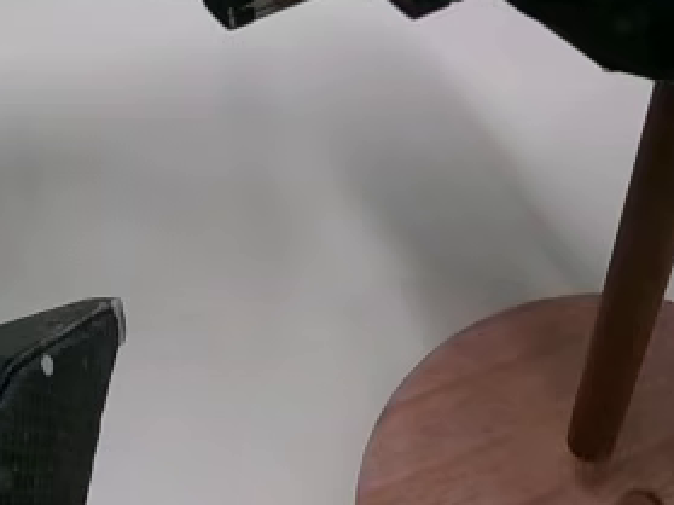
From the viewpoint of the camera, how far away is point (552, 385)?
0.260 m

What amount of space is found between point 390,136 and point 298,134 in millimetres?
33

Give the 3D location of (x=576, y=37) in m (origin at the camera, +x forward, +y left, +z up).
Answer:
(0.149, -0.038, 0.034)

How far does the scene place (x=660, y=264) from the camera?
0.179m

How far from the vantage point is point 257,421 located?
0.265m

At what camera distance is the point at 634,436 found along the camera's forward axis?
24.8 centimetres

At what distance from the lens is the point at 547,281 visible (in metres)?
0.294

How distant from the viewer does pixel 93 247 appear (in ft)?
1.027

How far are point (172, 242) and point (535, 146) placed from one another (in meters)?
0.131

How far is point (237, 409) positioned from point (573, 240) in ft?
0.395

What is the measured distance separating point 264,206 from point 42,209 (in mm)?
76

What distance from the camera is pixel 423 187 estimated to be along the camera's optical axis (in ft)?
1.067

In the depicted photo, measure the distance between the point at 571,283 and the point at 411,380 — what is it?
65mm

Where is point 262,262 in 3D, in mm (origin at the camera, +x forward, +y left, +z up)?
(305, 24, -3)

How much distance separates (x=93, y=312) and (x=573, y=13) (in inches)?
3.56

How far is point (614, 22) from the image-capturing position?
141 millimetres

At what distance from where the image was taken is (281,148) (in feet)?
1.120

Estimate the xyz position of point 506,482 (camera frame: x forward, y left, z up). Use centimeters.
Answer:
(24.1, -4.3, -5.8)
